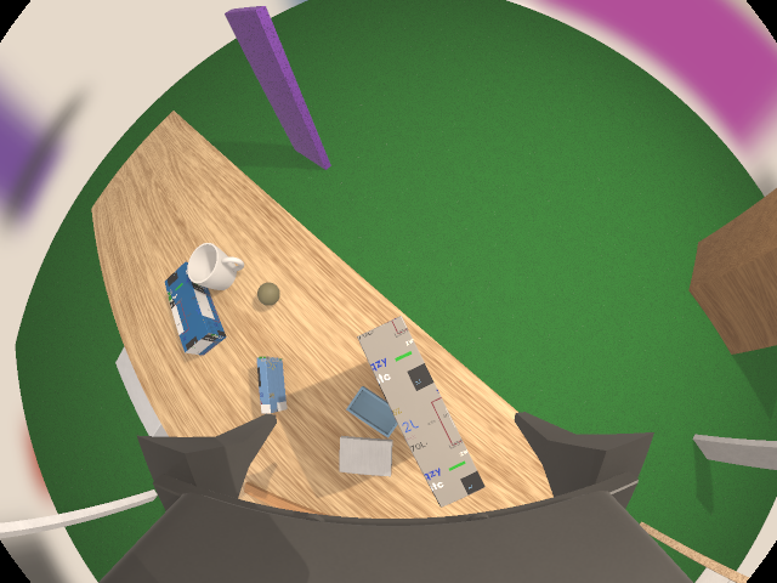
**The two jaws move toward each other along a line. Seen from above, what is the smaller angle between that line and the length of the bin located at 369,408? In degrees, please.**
34

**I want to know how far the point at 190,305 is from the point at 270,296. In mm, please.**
165

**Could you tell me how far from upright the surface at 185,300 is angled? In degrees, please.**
90

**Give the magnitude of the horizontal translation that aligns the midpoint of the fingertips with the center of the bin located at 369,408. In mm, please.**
67

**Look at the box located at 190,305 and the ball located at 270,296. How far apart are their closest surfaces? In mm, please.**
101

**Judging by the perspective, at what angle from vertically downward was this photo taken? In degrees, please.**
17

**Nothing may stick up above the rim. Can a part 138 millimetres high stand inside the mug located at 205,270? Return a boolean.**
False

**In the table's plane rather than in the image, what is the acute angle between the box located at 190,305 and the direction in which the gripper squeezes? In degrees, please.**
56

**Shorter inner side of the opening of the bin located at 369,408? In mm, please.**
37

